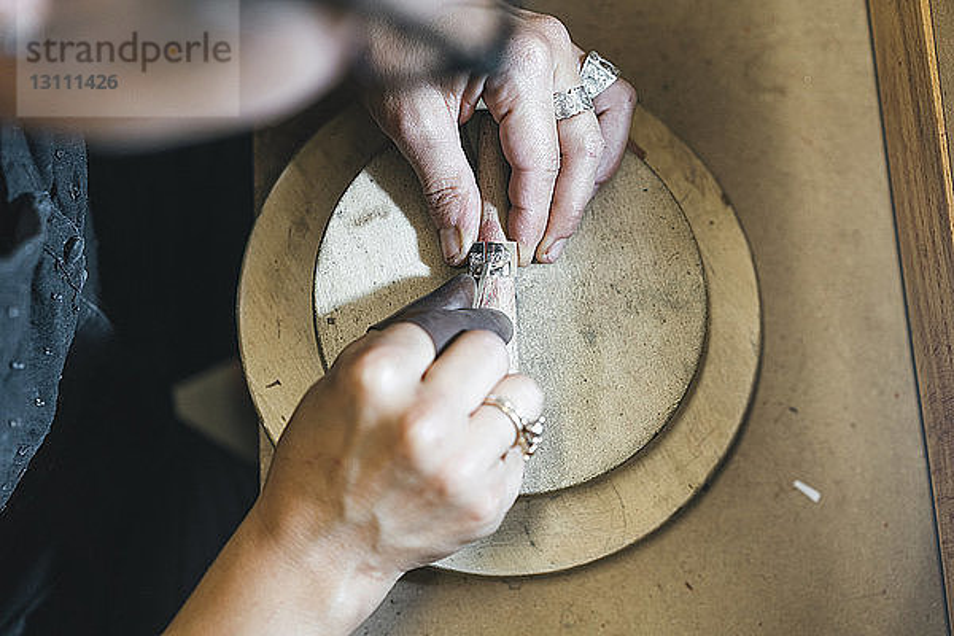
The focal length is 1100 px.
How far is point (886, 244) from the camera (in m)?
0.478
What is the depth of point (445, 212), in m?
0.431
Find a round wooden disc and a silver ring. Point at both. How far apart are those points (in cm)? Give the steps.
Round wooden disc: at (568, 508), depth ≈ 43.2 cm
Silver ring: at (520, 425), depth ≈ 36.8 cm
Gap in the image plane ≈ 4.4 cm
Depth gap = 43.2 - 36.8 = 6.4 cm
Total distance = √(gap in the image plane² + depth gap²) = √(4.4² + 6.4²) = 7.8 cm
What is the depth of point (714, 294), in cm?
45.3
